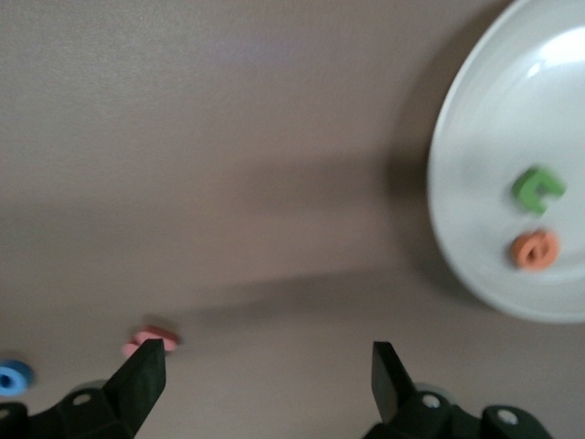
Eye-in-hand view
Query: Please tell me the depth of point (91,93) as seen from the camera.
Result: 196 mm
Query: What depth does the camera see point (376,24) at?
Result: 189 mm
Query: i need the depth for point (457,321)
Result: 244 mm
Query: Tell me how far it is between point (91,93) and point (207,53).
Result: 69 mm
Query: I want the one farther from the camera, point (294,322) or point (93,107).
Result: point (294,322)
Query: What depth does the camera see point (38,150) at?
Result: 203 mm
